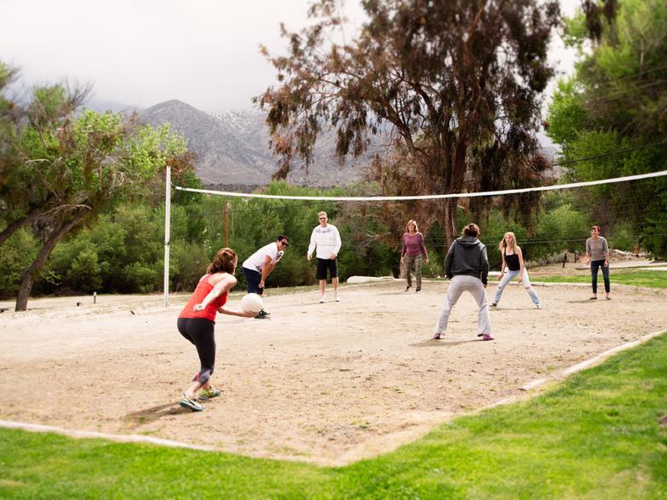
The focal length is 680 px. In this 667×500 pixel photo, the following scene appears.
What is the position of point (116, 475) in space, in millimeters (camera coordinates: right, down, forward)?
(-1353, 1409, 4267)

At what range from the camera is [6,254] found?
3105cm

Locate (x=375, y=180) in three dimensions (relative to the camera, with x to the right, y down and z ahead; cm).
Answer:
(215, -361, 3520)

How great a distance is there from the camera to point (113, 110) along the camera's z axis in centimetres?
2342

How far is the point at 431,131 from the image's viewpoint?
1181 inches

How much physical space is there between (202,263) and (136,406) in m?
38.6

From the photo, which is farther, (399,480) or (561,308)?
(561,308)

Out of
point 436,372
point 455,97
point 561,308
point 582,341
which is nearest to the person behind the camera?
point 436,372

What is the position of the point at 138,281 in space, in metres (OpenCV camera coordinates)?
(-12.16, 1.98, 42.65)

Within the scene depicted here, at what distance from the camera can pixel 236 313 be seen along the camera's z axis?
21.8 feet

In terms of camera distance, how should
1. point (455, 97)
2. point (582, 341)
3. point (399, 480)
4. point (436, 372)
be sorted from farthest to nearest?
point (455, 97)
point (582, 341)
point (436, 372)
point (399, 480)

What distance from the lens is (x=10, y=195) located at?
847 inches

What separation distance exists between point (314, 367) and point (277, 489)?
13.4ft

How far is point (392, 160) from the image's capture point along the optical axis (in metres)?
33.3

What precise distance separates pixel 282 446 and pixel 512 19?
91.9 feet

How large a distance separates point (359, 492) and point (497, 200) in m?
30.4

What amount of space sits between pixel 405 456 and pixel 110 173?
65.7 ft

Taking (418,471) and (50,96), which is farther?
(50,96)

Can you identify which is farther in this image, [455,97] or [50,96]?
[455,97]

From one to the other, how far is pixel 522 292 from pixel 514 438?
14.1 metres

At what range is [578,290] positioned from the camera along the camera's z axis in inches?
739

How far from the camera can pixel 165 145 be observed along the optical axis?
27.4 meters

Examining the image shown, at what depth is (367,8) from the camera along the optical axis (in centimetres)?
3099
